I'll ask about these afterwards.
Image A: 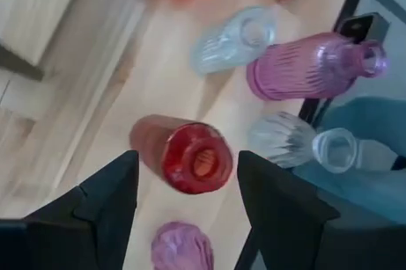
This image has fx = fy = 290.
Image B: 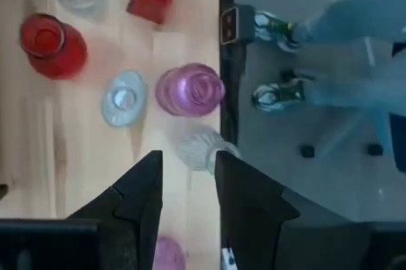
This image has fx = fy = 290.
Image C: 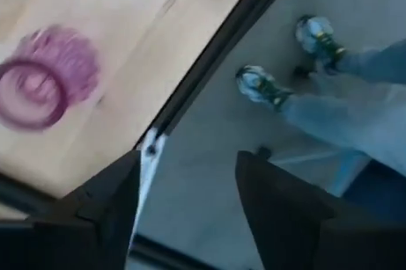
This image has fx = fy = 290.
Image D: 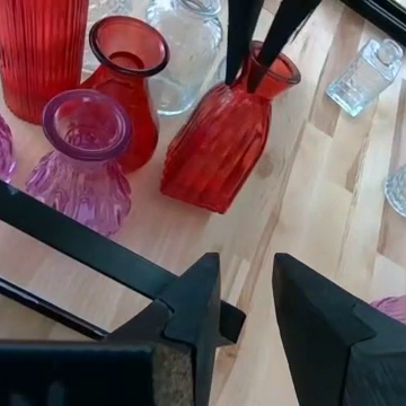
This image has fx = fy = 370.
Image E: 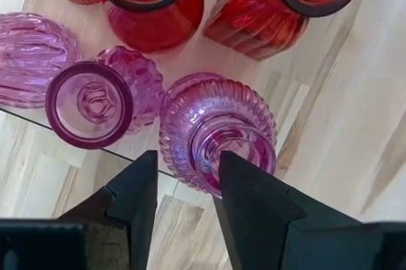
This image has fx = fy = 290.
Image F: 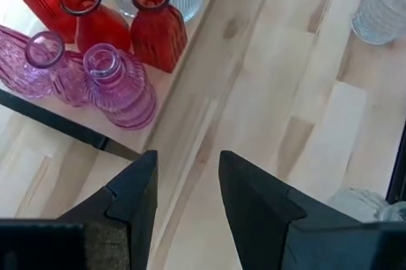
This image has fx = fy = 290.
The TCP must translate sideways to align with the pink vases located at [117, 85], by 0.05 m to the left.
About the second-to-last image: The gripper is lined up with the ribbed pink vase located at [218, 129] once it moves 0.01 m to the right and 0.01 m up.
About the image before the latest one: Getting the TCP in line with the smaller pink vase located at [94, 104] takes 0.04 m to the left and 0.02 m up.
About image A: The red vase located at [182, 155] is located 0.08 m from the end effector's fingertips.
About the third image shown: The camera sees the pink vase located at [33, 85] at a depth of 0.14 m.
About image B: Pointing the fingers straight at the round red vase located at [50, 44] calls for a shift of 0.12 m to the left and 0.03 m up.
